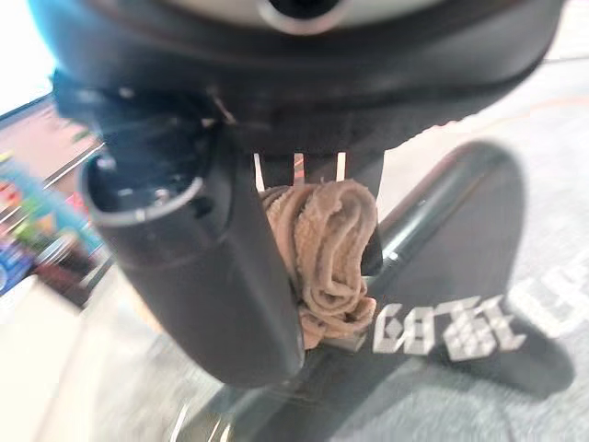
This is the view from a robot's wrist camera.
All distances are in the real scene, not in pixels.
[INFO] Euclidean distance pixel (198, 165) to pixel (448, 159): 0.206 m
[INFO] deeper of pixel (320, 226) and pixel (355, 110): pixel (320, 226)
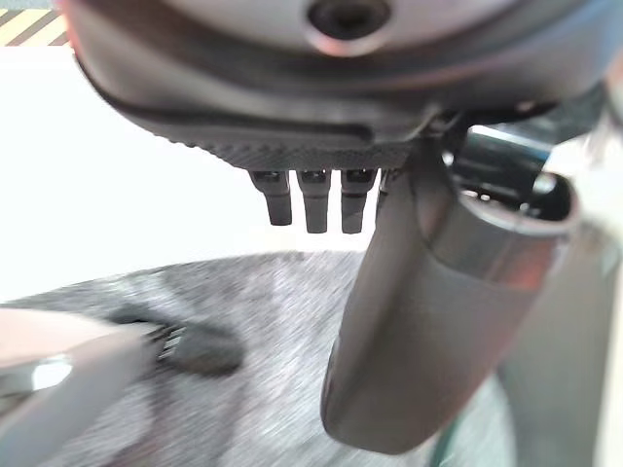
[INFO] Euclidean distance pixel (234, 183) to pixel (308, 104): 0.470 m
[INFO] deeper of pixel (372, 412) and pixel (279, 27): pixel (372, 412)
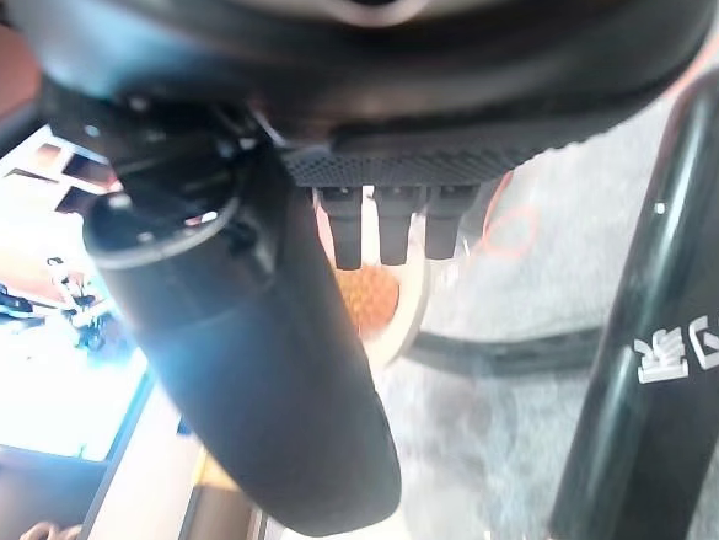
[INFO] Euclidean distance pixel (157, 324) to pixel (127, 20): 0.036 m
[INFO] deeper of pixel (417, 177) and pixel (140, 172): pixel (417, 177)
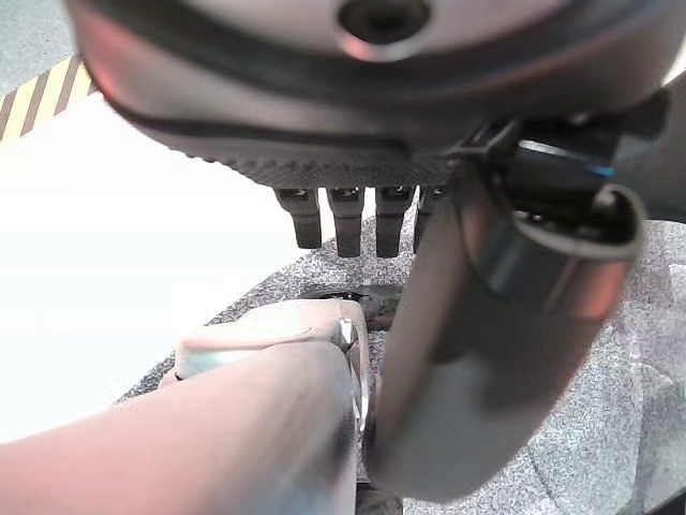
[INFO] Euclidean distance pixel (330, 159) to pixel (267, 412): 0.072 m
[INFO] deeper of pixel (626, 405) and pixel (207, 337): pixel (626, 405)
